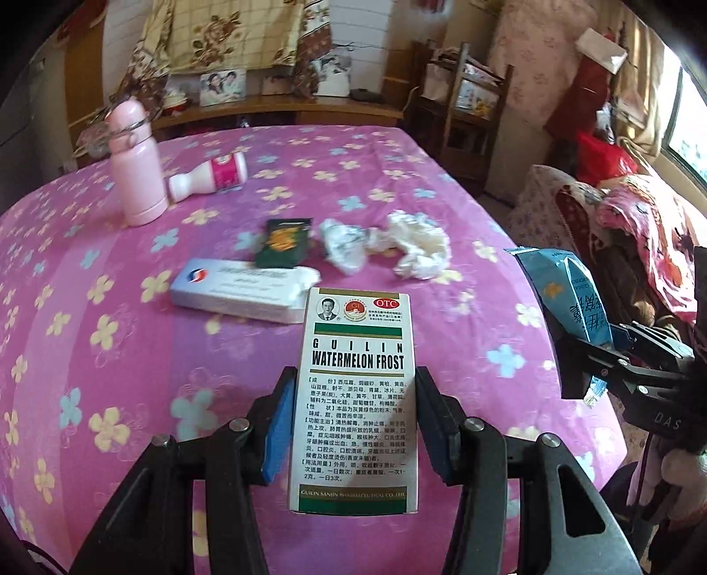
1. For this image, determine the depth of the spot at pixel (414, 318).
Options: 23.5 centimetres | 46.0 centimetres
23.5 centimetres
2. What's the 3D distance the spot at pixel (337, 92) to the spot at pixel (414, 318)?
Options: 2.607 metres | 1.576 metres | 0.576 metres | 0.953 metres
1.576 metres
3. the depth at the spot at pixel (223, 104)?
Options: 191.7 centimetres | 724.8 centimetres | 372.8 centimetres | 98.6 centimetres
98.6 centimetres
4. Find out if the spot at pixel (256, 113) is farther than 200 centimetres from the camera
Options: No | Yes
No
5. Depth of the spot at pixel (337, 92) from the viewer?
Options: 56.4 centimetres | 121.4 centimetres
121.4 centimetres
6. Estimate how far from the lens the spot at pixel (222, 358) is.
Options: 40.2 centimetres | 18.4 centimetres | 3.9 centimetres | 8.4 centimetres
18.4 centimetres
